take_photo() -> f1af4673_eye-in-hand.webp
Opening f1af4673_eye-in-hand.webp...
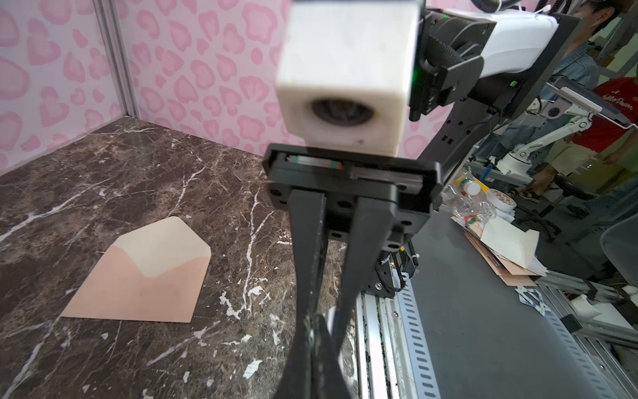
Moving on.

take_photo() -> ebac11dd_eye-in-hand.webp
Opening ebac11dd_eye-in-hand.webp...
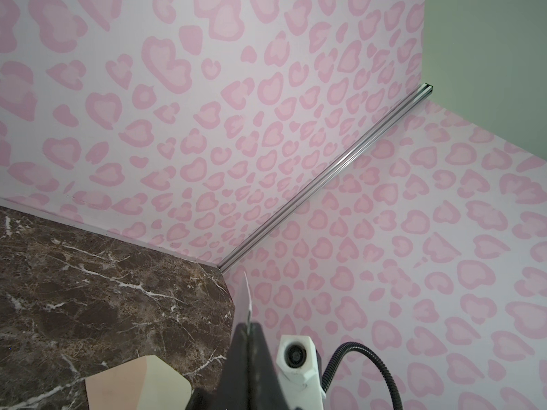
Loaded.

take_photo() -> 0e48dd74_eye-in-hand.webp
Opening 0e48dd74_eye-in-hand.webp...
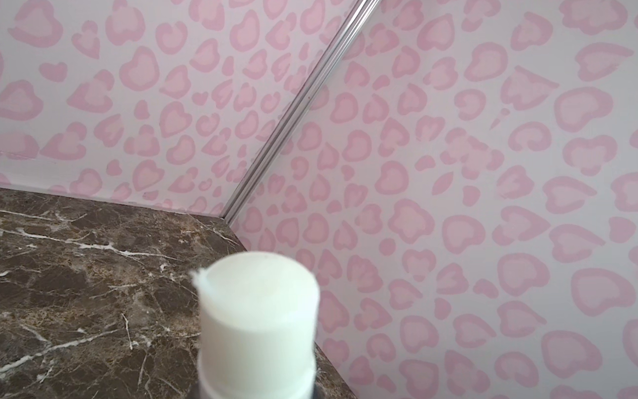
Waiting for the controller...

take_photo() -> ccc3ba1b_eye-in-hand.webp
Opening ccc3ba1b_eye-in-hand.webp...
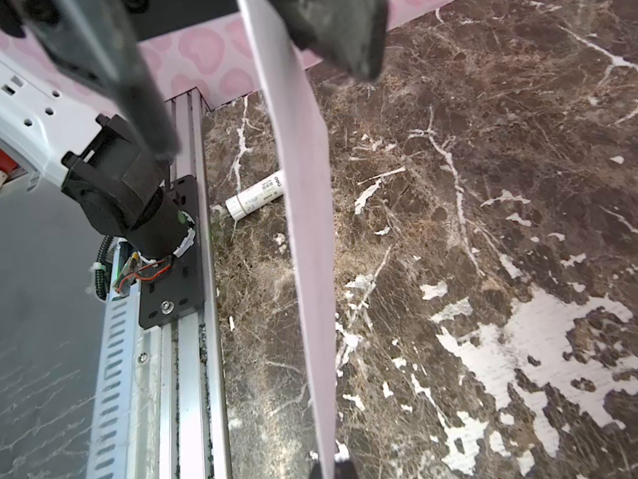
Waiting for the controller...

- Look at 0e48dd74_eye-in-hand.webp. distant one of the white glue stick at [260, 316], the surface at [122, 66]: the surface at [122, 66]
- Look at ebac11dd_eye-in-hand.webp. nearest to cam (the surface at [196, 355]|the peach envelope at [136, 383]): the peach envelope at [136, 383]
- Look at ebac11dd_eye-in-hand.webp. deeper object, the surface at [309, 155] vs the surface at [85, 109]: the surface at [309, 155]
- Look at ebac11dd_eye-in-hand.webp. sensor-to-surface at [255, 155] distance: 656 mm
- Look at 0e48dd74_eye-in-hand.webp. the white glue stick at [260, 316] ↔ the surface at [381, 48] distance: 854 mm
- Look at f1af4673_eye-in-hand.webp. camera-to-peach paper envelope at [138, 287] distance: 344 mm
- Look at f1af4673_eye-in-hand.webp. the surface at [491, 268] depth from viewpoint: 580 mm
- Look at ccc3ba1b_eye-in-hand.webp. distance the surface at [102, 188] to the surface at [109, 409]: 193 mm
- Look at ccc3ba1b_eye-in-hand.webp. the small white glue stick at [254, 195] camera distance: 457 mm
